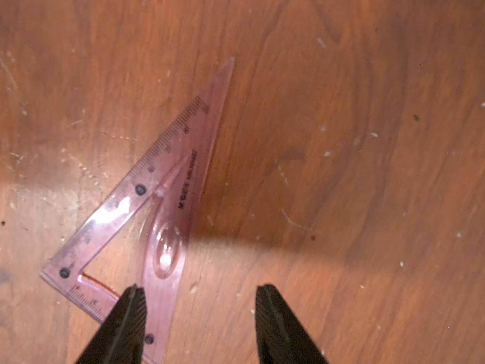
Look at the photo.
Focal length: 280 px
fingertips to the pink-tinted ruler at (167, 176), full move in tool frame pls
Report lengths in millimeters. Tell me briefly.

The move is 16 millimeters to the left, 29 millimeters up and 30 millimeters forward.

